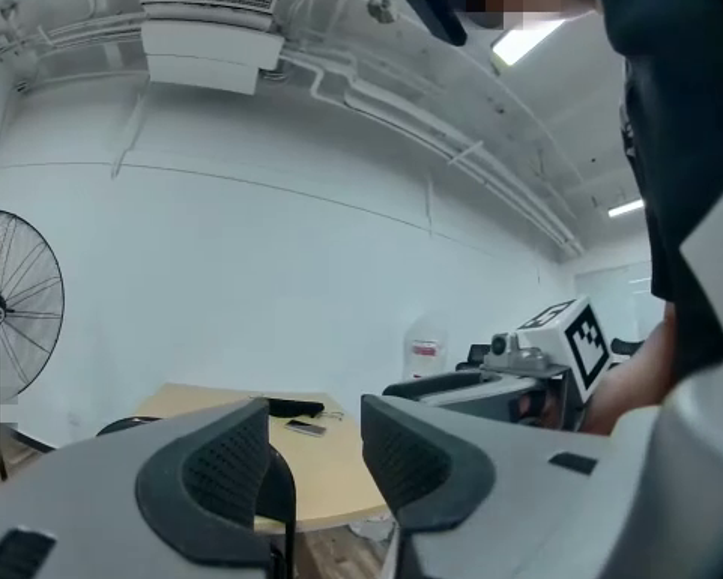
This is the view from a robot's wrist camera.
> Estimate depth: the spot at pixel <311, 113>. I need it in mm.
1786 mm.
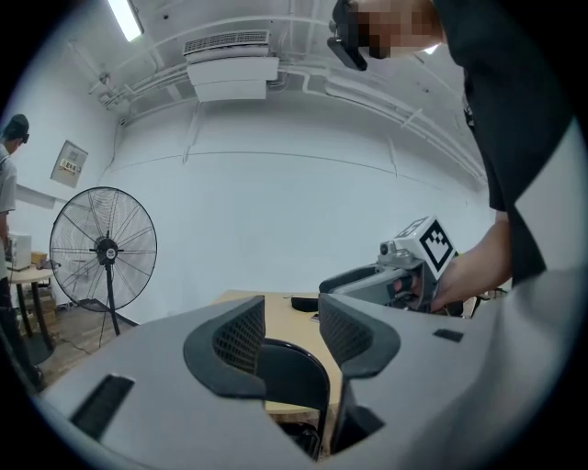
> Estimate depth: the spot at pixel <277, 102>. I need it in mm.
1530 mm.
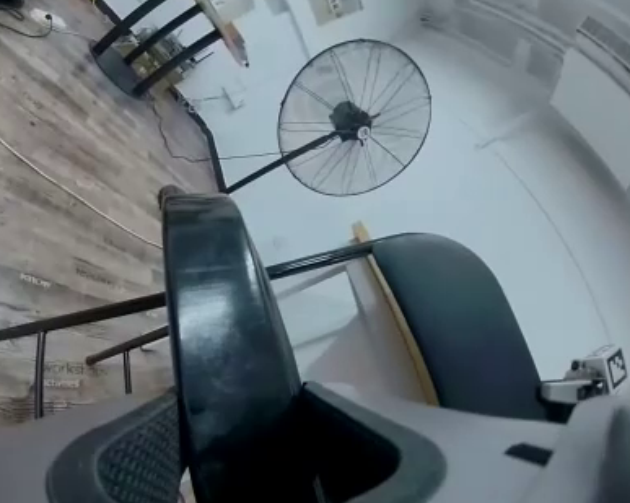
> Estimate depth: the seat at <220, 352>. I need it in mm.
92 mm.
